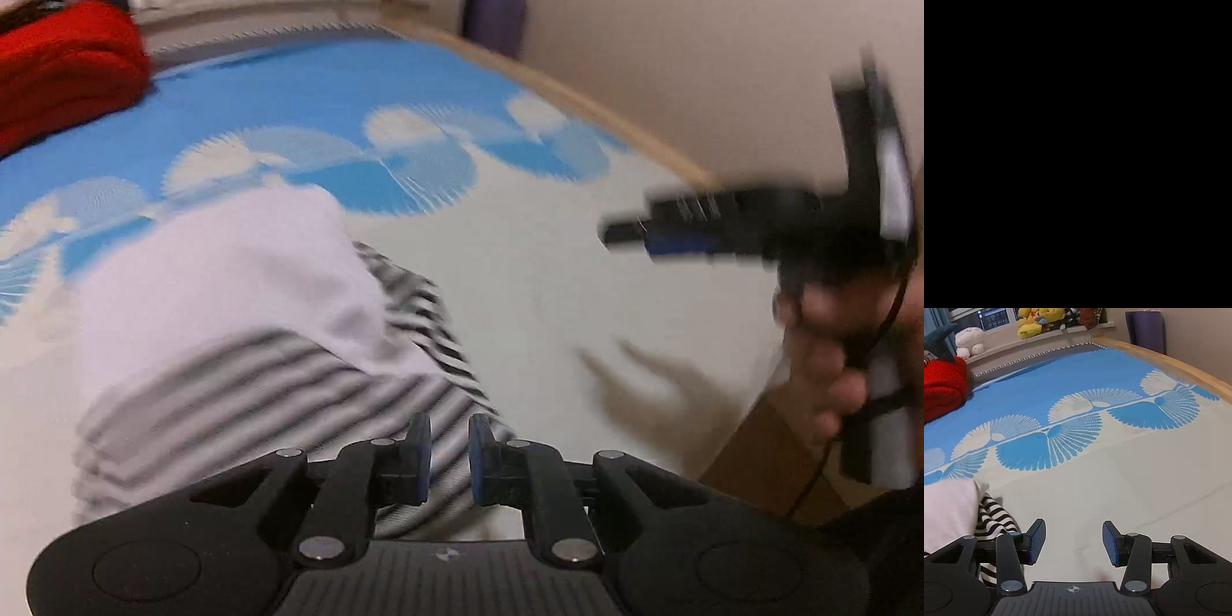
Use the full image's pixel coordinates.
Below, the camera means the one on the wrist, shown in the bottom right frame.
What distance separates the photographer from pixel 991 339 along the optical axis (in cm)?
120.3

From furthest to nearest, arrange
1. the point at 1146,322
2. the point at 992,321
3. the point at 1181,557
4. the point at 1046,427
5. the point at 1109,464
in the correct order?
the point at 992,321 > the point at 1146,322 > the point at 1046,427 > the point at 1109,464 > the point at 1181,557

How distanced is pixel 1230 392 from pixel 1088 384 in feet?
1.525

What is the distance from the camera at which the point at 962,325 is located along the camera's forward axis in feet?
5.000

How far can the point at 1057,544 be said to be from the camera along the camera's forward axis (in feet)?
0.907

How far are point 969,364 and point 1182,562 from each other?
145.4 centimetres

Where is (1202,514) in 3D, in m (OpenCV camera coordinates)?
(0.182, 0.075, 0.263)

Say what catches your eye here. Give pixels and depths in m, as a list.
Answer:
- blue fan-patterned bedspread (1160,478): 0.333 m

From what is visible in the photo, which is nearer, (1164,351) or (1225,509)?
(1225,509)

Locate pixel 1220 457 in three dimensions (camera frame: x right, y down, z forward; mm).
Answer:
(269, -11, 337)

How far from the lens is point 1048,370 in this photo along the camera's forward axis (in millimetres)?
924

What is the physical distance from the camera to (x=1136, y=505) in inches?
11.87

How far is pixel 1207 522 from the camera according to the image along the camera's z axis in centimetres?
25.2

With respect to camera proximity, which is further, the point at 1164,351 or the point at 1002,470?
the point at 1164,351

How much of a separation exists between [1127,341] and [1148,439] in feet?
3.660

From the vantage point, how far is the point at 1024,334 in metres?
1.148

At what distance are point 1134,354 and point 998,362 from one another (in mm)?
841

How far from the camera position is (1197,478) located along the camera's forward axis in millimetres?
314
